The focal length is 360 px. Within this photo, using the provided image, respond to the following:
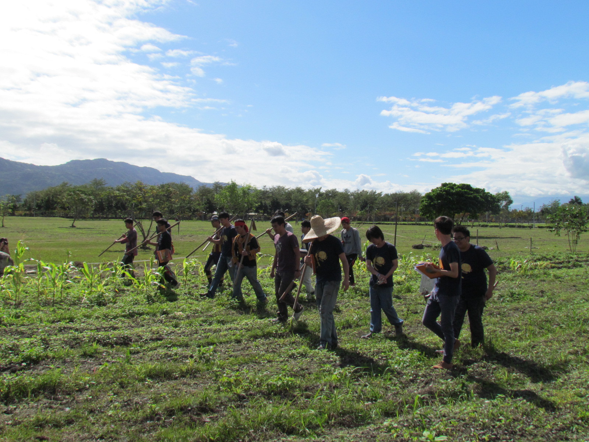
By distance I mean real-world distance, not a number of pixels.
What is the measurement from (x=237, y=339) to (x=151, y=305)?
2.75m

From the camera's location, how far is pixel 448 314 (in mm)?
4367

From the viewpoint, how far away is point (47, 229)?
35.1 meters

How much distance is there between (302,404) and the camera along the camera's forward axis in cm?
348

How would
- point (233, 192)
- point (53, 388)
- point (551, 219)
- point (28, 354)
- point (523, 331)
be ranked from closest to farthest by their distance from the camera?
1. point (53, 388)
2. point (28, 354)
3. point (523, 331)
4. point (551, 219)
5. point (233, 192)

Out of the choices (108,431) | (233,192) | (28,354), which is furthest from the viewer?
(233,192)

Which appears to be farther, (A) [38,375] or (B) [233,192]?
(B) [233,192]

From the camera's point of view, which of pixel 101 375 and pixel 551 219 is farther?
pixel 551 219

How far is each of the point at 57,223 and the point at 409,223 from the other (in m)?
55.2

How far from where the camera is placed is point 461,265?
4.84m

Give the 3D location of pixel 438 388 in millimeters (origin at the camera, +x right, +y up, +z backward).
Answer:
(1526, -1768, -3844)

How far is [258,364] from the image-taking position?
4.47 m

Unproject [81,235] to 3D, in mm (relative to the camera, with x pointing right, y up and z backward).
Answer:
(-17229, -1204, -29312)

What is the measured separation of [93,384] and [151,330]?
1837 mm

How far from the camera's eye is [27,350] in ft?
14.8

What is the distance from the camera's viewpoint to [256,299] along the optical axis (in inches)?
313

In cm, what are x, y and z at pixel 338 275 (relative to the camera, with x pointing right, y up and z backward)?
(61, -76, -511)

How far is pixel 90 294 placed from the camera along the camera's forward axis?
7.51m

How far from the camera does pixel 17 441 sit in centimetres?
288

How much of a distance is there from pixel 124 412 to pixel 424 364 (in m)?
3.36

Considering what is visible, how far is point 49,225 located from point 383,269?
4663 centimetres

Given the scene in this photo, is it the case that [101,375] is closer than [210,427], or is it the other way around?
[210,427]

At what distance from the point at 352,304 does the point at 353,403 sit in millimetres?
4211
